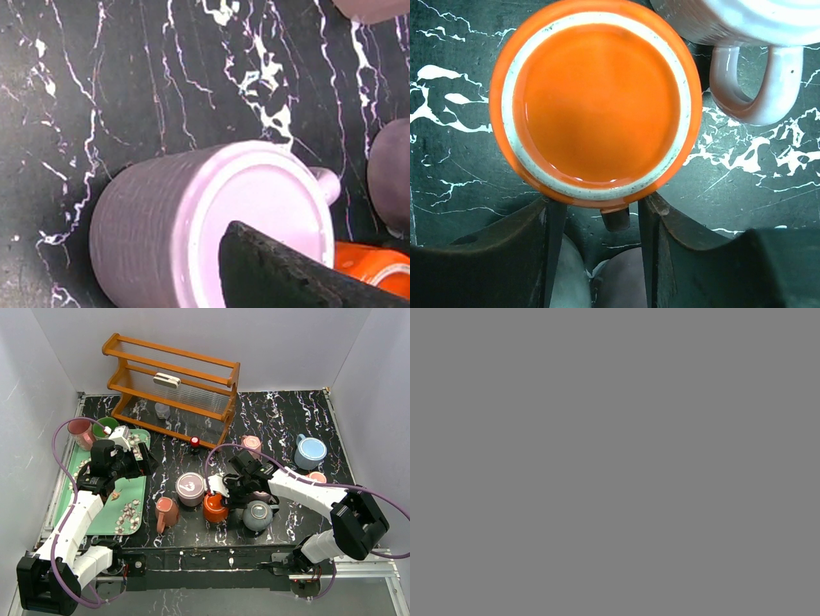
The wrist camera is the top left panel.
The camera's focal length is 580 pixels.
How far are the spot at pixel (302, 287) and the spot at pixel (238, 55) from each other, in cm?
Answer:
about 29.9 centimeters
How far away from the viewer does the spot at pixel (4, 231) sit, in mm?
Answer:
about 281 millimeters
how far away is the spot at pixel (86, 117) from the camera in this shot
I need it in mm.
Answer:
about 317 millimeters
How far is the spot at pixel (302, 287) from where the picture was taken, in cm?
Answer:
about 10.7 centimeters
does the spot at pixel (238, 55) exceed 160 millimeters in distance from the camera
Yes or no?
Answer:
yes
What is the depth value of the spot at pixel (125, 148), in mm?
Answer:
about 332 millimeters
